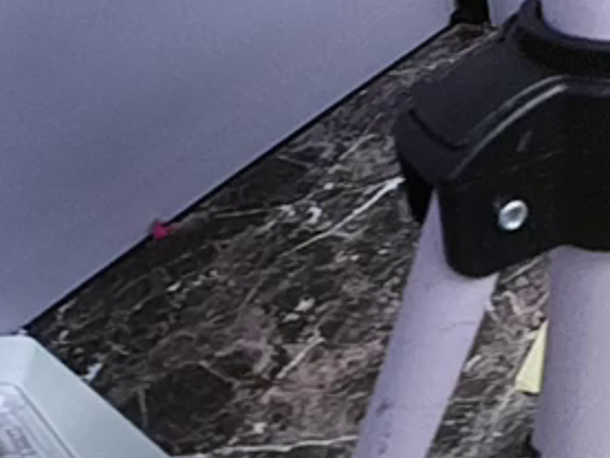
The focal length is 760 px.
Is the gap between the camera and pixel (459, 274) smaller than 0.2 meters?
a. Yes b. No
a
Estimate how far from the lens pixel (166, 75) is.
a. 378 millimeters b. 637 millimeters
b
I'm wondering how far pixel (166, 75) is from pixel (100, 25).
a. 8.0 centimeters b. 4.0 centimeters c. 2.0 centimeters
a
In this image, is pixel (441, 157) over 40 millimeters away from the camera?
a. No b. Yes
b
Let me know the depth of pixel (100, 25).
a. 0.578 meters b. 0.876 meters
a
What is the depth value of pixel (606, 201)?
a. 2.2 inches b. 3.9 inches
b
